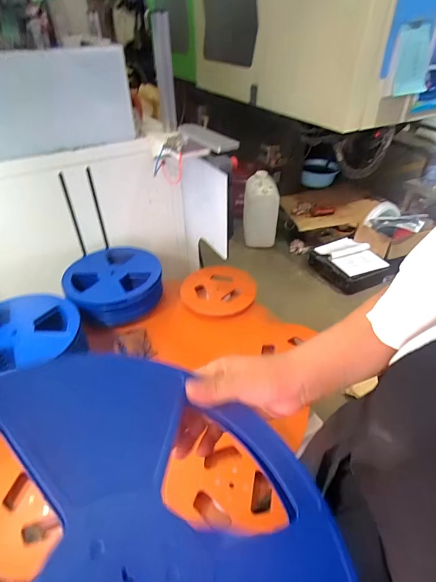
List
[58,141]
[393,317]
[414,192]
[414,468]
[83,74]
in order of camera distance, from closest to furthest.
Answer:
[414,468] < [393,317] < [83,74] < [58,141] < [414,192]

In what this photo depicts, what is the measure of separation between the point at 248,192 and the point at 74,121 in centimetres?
123.9

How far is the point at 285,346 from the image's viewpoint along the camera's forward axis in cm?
103.8

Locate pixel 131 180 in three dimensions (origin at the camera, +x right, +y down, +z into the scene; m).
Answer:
(-0.309, -0.394, 1.214)

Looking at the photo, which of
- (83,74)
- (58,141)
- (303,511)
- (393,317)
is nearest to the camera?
(303,511)

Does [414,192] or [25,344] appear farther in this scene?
[414,192]

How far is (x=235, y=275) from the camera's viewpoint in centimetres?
128.2

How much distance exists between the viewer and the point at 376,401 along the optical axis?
12.37 inches

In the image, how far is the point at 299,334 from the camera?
1.044 meters

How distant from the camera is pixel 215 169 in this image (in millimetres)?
1092

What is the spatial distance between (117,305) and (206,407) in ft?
2.699

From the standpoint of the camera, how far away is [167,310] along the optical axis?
1.173m

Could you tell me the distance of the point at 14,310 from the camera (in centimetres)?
97.7

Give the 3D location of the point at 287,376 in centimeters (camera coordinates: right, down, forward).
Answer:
(6.6, 8.1, 32.3)

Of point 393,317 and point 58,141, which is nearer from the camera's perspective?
point 393,317

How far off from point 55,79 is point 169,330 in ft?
2.796

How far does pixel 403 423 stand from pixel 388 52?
1.752 meters

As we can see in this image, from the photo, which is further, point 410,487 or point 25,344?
point 25,344

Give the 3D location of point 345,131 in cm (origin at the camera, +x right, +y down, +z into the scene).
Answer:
(69.3, -86.8, 185.5)

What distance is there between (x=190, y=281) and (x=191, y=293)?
0.068m

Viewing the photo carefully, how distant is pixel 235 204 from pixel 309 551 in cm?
261.4

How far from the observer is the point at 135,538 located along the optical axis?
0.211 meters

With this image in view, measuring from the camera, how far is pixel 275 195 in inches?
85.74
